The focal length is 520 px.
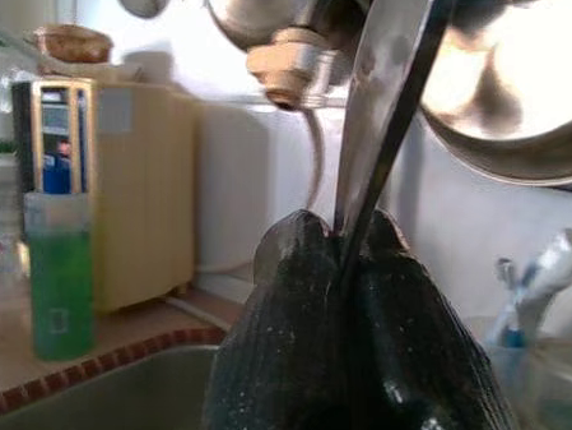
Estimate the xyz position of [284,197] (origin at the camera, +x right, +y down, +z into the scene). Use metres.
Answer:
(-0.002, -0.023, 0.641)

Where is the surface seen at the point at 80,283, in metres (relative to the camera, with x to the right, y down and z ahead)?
(-0.212, 0.071, 0.533)

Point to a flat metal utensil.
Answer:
(391, 72)

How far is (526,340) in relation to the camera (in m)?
0.430

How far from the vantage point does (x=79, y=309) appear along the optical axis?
536 millimetres

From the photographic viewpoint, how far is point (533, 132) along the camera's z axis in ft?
1.249

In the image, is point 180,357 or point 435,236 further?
point 180,357

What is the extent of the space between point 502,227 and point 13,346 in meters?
0.522

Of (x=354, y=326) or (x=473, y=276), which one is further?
(x=473, y=276)

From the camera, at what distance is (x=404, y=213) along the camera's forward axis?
54.3 cm

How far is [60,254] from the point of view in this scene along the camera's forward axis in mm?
514

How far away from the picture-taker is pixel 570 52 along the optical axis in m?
0.354

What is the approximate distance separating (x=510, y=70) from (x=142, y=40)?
57.4cm

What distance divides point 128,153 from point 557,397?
1.609ft

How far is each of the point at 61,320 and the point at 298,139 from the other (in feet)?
1.078

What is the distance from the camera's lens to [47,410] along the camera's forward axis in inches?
19.26

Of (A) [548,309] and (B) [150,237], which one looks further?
(B) [150,237]

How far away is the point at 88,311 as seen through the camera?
1.798ft
